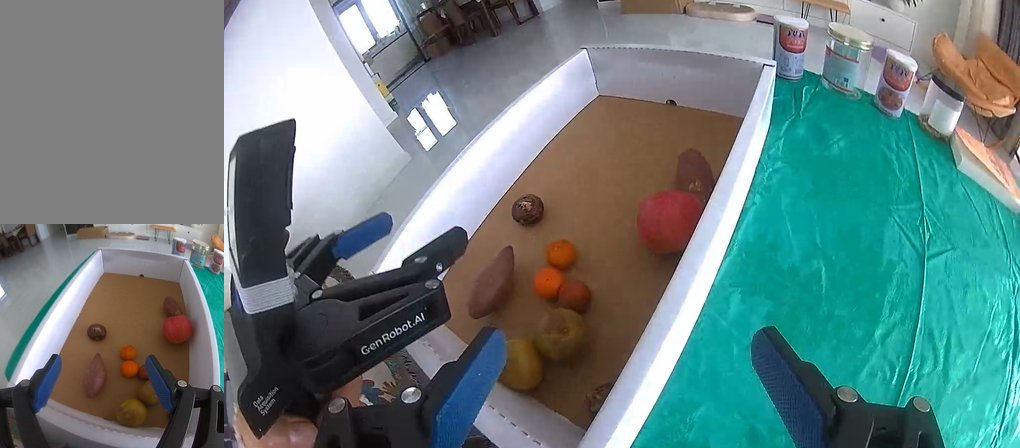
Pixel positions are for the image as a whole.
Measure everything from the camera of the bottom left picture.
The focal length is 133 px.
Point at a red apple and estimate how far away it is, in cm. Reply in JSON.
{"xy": [177, 328], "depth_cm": 22.0}
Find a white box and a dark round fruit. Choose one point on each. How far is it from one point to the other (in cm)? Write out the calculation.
White box: at (83, 299), depth ≈ 34.2 cm
Dark round fruit: at (96, 331), depth ≈ 27.4 cm
Gap in the image plane ≈ 8.7 cm
Depth gap = 34.2 - 27.4 = 6.8 cm
Total distance = sqrt(gap in the image plane^2 + depth gap^2) = sqrt(8.7^2 + 6.8^2) = 11.0 cm
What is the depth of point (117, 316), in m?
0.322
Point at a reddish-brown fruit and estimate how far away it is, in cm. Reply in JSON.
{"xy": [142, 372], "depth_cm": 21.4}
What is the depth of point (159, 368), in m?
0.084
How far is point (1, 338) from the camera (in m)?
1.128
